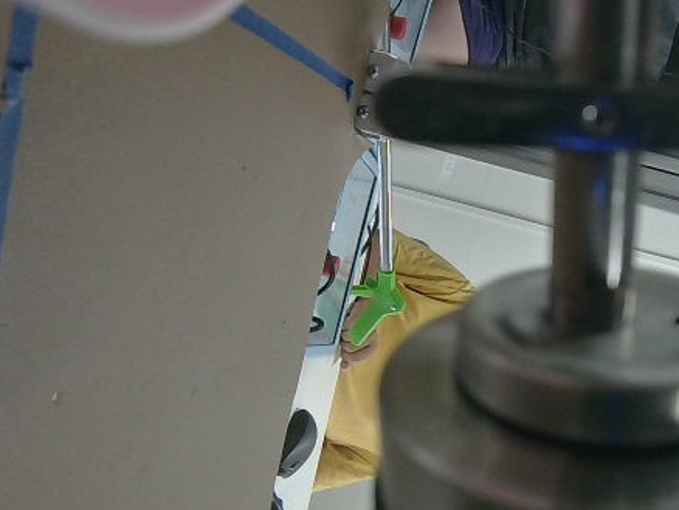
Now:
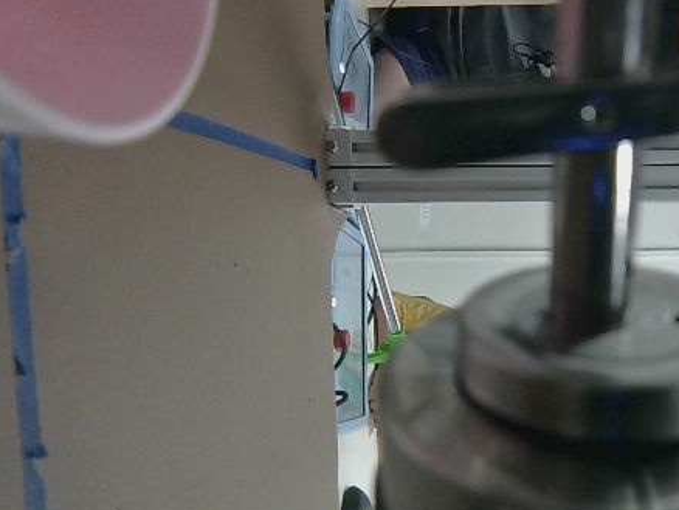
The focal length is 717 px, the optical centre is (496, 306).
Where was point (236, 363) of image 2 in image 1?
[219, 269]
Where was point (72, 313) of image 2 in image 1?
[58, 181]
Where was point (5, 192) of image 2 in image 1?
[15, 35]
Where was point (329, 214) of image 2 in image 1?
[352, 140]
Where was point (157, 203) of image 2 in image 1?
[177, 86]
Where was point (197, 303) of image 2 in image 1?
[194, 199]
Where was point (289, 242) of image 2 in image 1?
[303, 158]
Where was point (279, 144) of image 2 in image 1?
[319, 55]
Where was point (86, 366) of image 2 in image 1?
[60, 240]
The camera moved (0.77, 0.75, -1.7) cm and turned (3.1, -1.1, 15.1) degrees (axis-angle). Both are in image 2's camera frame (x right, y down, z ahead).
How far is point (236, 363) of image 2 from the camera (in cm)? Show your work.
Match in image 1: (219, 269)
Lens distortion: small
Corrected for the turn = (219, 269) rotated by (-3.1, 1.1, -15.1) degrees = (239, 379)
Parallax in y = 379 - 363 = 16 px
Pixels from centre = 379 - 306 = 73 px
Depth = (focal length * move down - pixels from centre * move ahead) / parallax = (717 * 0.75 - 73 * (-1.7)) / 16 = (537.75 - (-124.1)) / 16 = 661.85 / 16 = 41.4 cm
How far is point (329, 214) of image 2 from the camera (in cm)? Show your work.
Match in image 1: (352, 140)
Lens distortion: small
Corrected for the turn = (352, 140) rotated by (-3.1, 1.1, -15.1) degrees = (335, 221)
Parallax in y = 221 - 214 = 7 px, too small to triangulate
Depth ~ 62.0 cm
